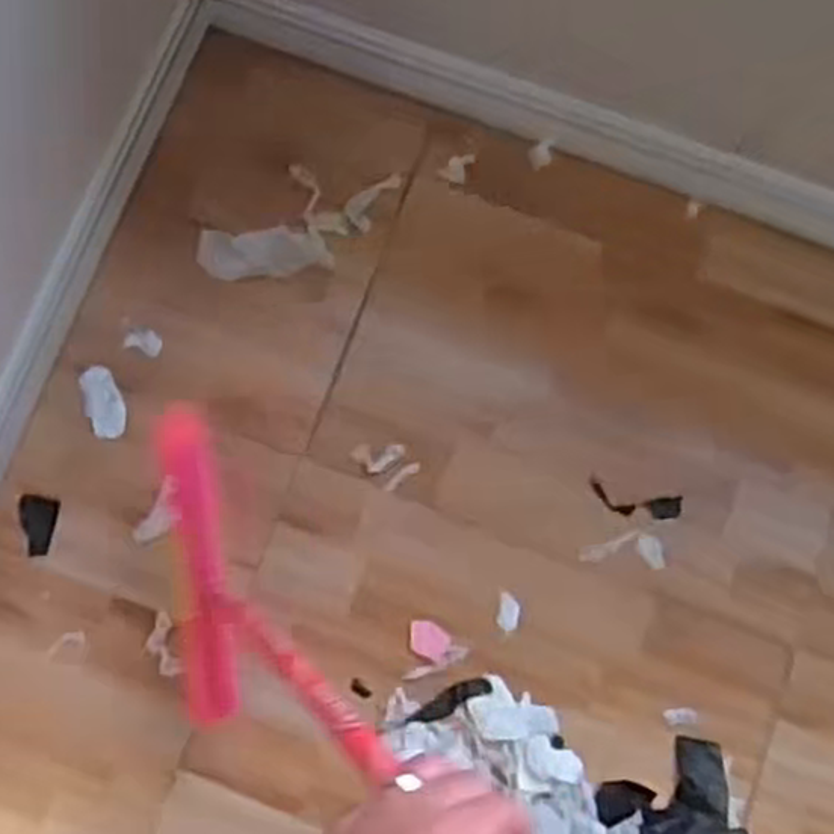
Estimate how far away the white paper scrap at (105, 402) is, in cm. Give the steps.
Edges: (92, 365), (113, 439)
True size ≈ 9.1 cm
Size in pixels = √((113 - 92)² + (439 - 365)²) = 77 px
Focal length ≈ 1140 px
Depth = focal length · true size / size in pixels = 1140 · 9.1 / 77 = 134.7 cm
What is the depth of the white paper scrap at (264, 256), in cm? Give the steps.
Edges: (195, 259), (332, 254)
True size ≈ 16.8 cm
Size in pixels = √((332 - 195)² + (259 - 254)²) = 137 px
Depth = focal length · true size / size in pixels = 1140 · 16.8 / 137 = 139.8 cm
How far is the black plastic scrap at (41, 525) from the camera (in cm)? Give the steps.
Edges: (38, 494), (38, 557)
True size ≈ 7.3 cm
Size in pixels = 557 - 494 = 63 px
Depth = focal length · true size / size in pixels = 1140 · 7.3 / 63 = 132.1 cm
